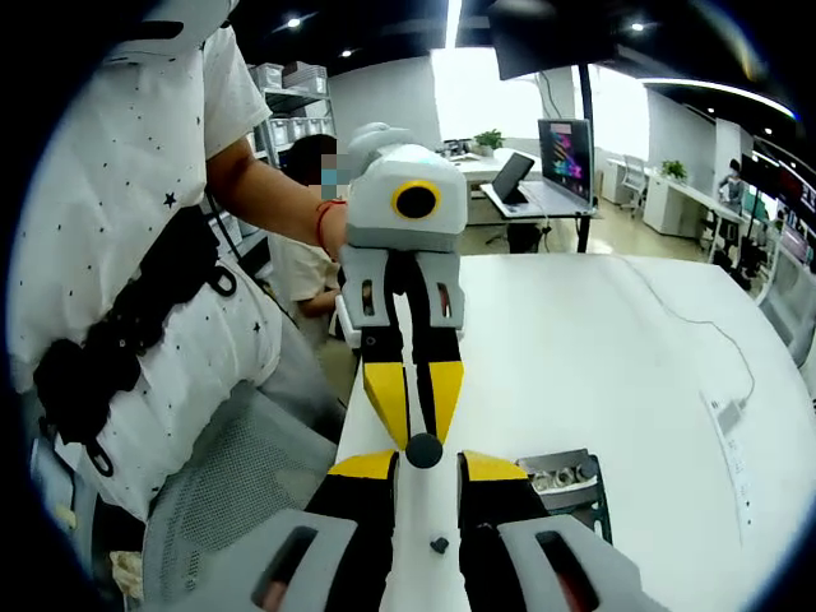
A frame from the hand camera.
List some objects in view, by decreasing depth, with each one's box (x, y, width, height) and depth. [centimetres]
- green potted plant: [474, 129, 30, 28], 235.4 cm
- gray storage bin: [288, 119, 21, 24], 172.6 cm
- gray storage bin: [270, 119, 21, 28], 146.0 cm
- black monitor: [492, 153, 42, 50], 68.5 cm
- open laptop: [519, 120, 74, 94], 65.5 cm
- black monitor: [538, 120, 55, 81], 56.8 cm
- small black part: [405, 432, 37, 37], 12.2 cm

